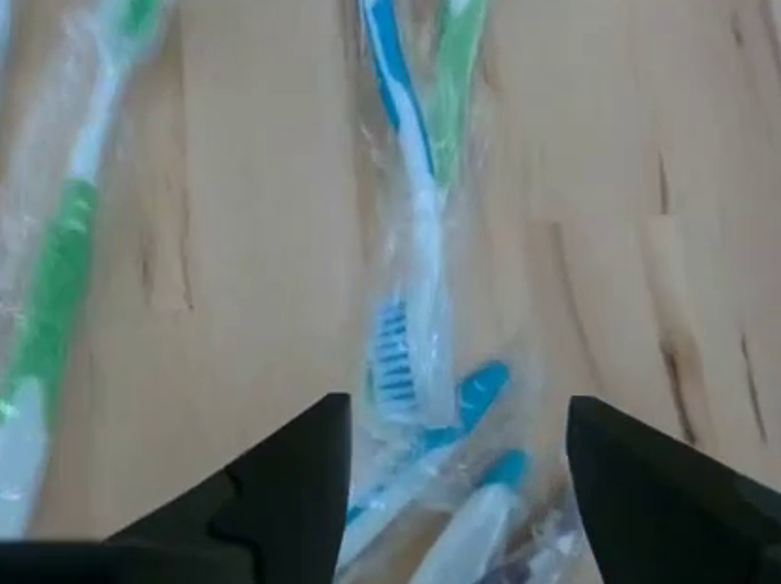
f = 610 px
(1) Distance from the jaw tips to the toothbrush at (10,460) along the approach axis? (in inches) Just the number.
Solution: 0.9
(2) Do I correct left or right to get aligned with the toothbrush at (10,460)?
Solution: left
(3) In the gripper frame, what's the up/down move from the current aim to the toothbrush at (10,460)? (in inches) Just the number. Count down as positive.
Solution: 1.0
